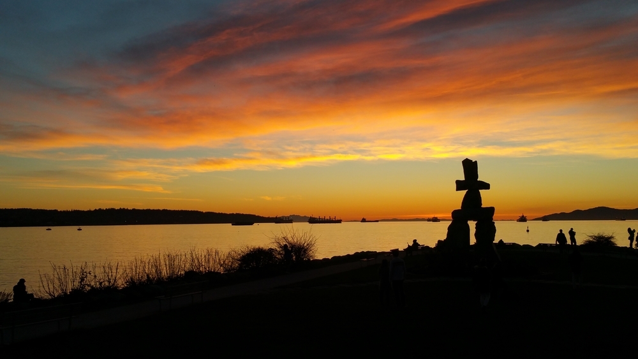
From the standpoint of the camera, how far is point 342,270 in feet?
87.4

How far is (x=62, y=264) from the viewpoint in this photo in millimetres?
43844

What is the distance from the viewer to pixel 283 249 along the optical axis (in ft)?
90.5

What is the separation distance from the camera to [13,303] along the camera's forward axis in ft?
54.4

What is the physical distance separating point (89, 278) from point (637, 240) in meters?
34.5

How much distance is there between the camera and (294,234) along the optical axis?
32844 mm

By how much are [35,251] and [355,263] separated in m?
45.3

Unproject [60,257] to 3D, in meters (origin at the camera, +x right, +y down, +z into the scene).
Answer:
(-25.08, 7.56, 52.41)

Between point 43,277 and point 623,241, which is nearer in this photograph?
point 43,277

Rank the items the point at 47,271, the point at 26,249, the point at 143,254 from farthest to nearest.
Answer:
the point at 26,249
the point at 143,254
the point at 47,271

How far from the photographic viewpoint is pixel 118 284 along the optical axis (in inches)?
1051

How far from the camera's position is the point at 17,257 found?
51.2 metres

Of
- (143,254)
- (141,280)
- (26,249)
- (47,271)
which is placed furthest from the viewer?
(26,249)

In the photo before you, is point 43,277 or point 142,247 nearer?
point 43,277

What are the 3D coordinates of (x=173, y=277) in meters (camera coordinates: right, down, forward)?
(-6.82, 4.60, 25.22)

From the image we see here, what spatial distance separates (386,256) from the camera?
35.5 metres

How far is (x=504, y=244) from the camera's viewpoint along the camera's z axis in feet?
131

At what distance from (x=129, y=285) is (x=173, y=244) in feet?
194

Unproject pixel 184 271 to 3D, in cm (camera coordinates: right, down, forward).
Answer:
(-690, 472, 2772)

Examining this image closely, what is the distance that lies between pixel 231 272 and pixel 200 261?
615 centimetres

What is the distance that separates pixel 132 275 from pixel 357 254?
1870cm

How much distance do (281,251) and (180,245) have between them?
2015 inches

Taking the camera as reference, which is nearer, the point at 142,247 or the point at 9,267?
the point at 9,267
